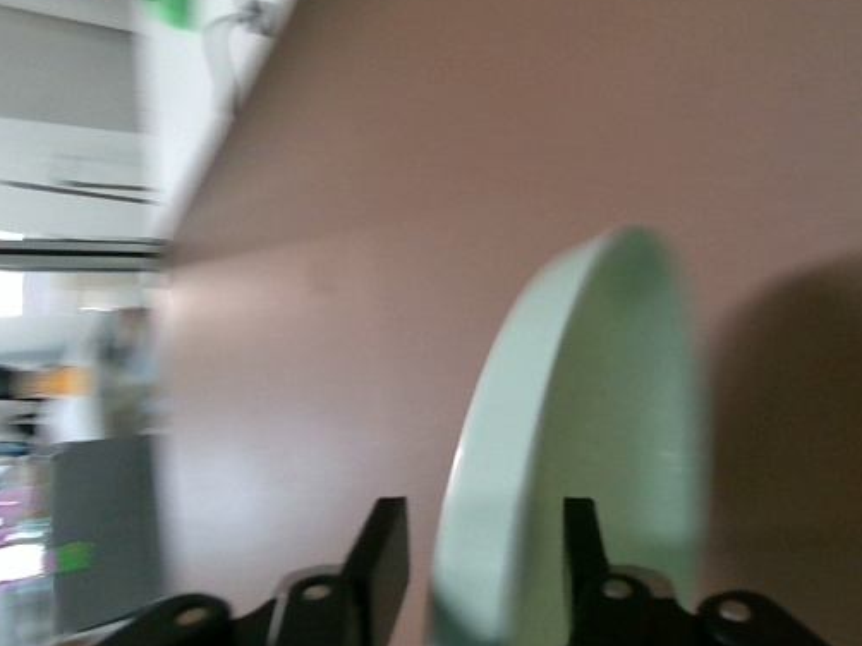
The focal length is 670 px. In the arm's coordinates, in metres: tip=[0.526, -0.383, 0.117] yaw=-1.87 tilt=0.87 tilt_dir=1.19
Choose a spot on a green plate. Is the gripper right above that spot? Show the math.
Green plate: pixel (603, 399)
Where the gripper would land: (756, 442)
Offset right in the picture ≈ -0.018 m
Offset up in the picture ≈ 0.023 m
Picture right, in the arm's axes = (cos(yaw), sin(yaw)) = (cos(-1.87), sin(-1.87)) = (-0.295, -0.956)
Picture up, in the arm's axes = (-sin(yaw), cos(yaw)) = (0.956, -0.295)
Move = offset right · picture right + offset up · picture up = -0.018 · (-0.295, -0.956) + 0.023 · (0.956, -0.295) = (0.027, 0.010) m
New position = tip + move = (0.526, -0.383) + (0.027, 0.010) = (0.553, -0.373) m
Distance to move = √(0.027² + 0.010²) = 0.029 m
Lined up (within 0.02 m)? 0.029 ≥ 0.02, so no
